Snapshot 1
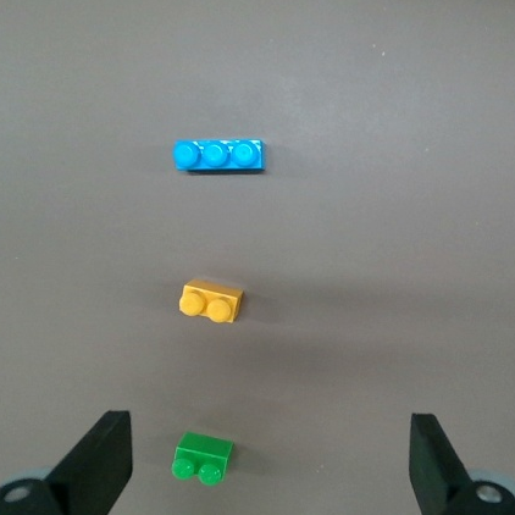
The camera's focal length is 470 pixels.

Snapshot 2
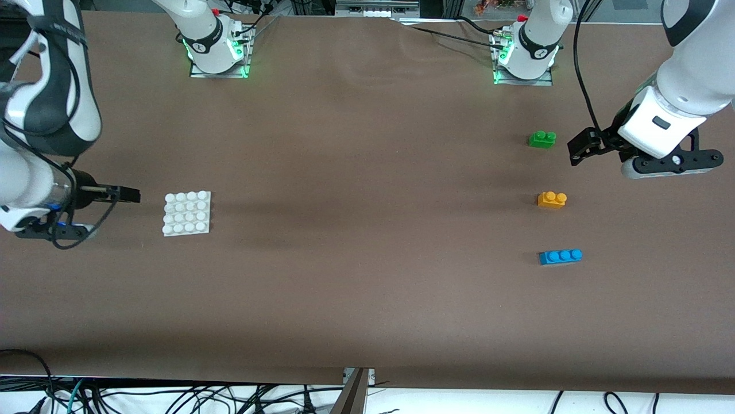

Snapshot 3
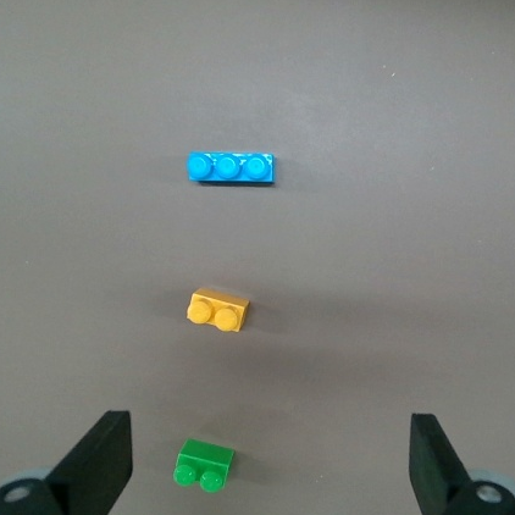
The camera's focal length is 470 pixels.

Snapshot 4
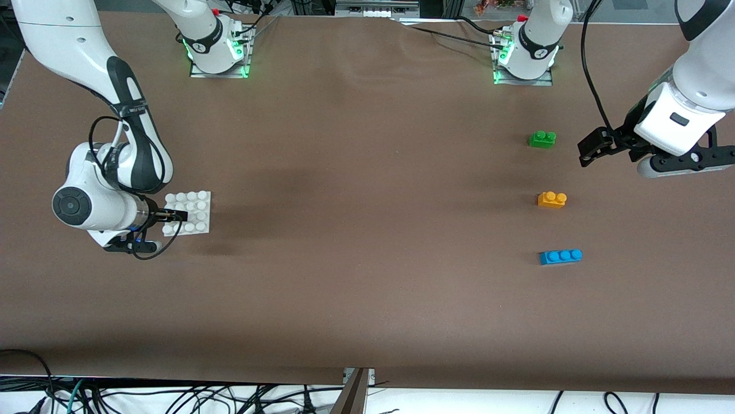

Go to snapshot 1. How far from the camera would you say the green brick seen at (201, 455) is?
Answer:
It's 55.8 cm away.
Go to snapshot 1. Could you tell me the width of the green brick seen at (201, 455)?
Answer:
Maybe 6.4 cm.
